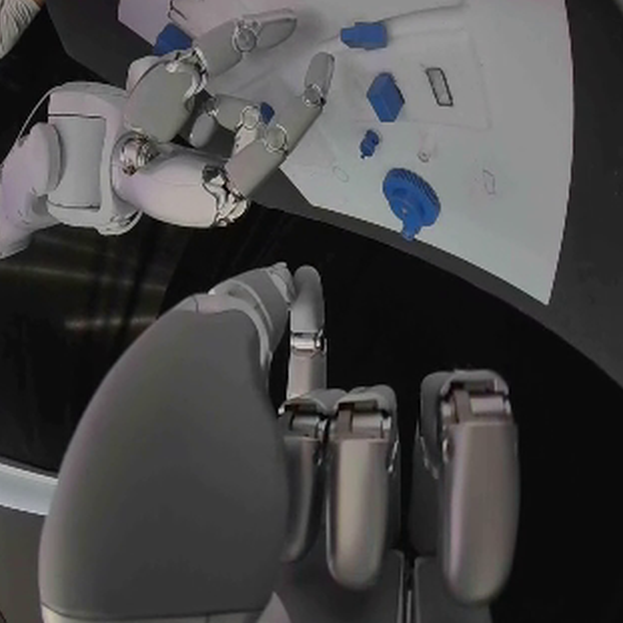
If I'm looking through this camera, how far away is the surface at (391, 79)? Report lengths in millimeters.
about 160 mm

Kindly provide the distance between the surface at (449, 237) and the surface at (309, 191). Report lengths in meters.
about 0.228 m

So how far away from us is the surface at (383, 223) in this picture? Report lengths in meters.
about 0.361 m

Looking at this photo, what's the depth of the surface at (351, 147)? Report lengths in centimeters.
about 26.5 cm

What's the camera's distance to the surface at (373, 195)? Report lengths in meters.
about 0.319 m

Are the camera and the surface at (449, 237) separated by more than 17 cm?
yes

